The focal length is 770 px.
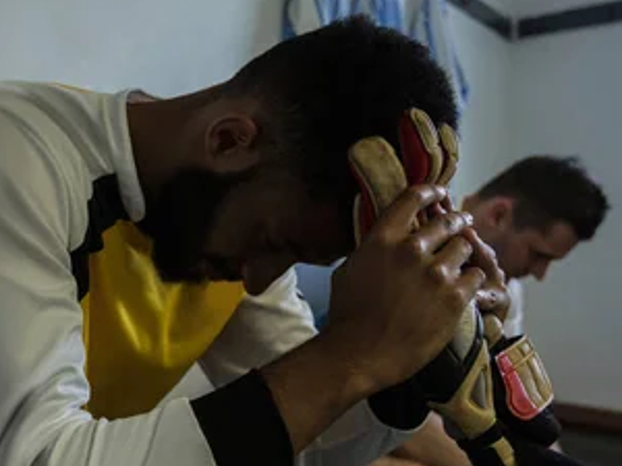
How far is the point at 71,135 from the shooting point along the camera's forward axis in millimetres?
669

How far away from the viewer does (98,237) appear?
0.68m

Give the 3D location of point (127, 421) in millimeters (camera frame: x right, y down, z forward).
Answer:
(-128, 132, 525)

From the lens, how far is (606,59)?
8.49 feet

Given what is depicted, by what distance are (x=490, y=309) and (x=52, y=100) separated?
1.50 ft

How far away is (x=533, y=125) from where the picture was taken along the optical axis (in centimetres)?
272

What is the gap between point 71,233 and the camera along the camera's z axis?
0.63 meters

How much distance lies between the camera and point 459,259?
2.05 ft

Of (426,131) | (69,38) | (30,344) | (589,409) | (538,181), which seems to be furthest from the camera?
(589,409)

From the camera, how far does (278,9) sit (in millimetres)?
1753

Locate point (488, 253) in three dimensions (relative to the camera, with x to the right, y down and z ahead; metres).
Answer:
(0.15, 0.02, 0.69)

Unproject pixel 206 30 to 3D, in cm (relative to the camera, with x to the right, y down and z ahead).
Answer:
(-21, -41, 156)

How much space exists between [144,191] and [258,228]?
11 centimetres

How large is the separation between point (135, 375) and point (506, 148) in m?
2.18

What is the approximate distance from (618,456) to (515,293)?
2.76 ft

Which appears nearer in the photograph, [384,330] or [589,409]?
[384,330]

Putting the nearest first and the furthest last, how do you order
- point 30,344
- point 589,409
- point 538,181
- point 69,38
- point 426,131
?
point 30,344
point 426,131
point 69,38
point 538,181
point 589,409

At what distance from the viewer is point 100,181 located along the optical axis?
2.20 ft

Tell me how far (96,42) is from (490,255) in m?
0.88

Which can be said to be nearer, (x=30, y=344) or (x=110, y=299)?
(x=30, y=344)

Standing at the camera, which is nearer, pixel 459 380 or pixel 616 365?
pixel 459 380

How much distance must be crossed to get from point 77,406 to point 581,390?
2.28m

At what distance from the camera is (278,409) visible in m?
0.54
